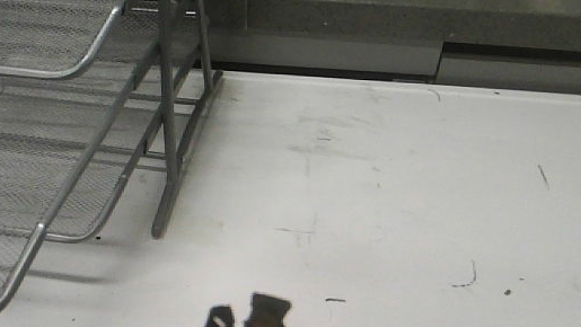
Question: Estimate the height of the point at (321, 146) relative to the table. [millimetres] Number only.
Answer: 0

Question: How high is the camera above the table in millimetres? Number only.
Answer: 327

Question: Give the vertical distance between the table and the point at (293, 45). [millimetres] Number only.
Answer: 39

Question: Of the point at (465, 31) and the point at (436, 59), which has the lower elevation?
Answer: point at (436, 59)

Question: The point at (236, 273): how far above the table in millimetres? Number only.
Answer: 0

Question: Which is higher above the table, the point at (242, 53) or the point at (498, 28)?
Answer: point at (498, 28)

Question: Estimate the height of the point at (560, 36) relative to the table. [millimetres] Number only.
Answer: 72

